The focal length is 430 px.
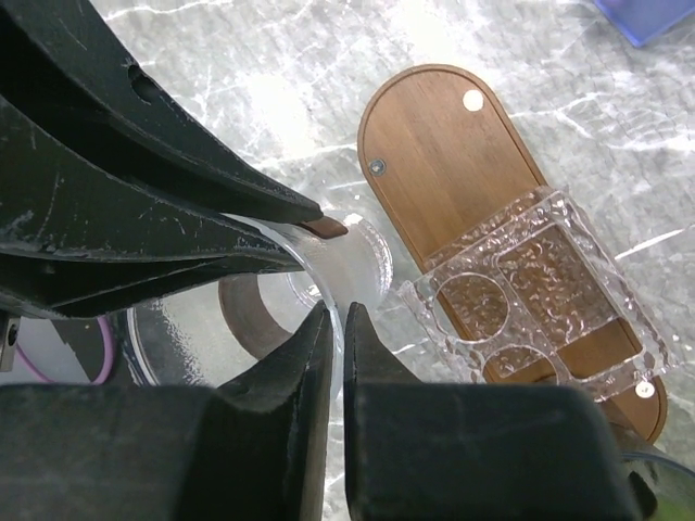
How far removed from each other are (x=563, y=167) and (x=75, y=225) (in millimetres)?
301

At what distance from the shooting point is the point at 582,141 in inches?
11.44

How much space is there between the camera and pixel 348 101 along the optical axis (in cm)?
32.3

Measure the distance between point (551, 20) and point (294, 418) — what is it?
0.314 m

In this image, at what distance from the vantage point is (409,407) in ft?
0.111

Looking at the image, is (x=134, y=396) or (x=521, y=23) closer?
(x=134, y=396)

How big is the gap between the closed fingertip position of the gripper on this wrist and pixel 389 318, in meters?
0.198

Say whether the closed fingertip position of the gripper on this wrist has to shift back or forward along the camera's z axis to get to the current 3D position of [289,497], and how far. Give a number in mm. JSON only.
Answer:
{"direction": "back", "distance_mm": 76}

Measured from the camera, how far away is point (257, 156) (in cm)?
34.7

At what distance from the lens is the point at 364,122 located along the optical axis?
0.969 ft

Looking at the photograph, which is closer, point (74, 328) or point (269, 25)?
point (269, 25)

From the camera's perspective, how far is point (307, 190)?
1.121 feet

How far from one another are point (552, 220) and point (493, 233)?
0.090 ft

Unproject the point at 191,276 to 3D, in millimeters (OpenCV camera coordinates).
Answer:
(-52, 6, 137)

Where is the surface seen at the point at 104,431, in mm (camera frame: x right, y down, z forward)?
(-19, 13, 32)

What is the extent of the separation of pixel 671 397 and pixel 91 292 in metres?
0.364

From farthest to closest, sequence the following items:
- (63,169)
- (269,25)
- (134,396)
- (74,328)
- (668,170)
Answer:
(74,328), (269,25), (668,170), (63,169), (134,396)

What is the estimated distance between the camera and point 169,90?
0.357 m

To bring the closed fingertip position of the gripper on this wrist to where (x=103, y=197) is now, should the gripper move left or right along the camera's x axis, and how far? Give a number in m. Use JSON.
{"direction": "left", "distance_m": 0.042}

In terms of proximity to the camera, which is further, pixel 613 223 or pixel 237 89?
pixel 237 89

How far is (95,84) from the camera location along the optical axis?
0.080 metres

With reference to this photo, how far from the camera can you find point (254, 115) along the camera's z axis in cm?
34.2

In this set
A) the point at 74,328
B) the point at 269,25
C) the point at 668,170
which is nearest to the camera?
the point at 668,170

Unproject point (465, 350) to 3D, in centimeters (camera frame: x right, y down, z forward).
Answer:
(5.8, 4.9, 22.5)

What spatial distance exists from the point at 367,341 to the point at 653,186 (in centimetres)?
27.7

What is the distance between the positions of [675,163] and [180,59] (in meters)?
0.377

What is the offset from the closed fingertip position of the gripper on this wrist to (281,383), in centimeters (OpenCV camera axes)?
(-0.8, 0.5, -7.1)
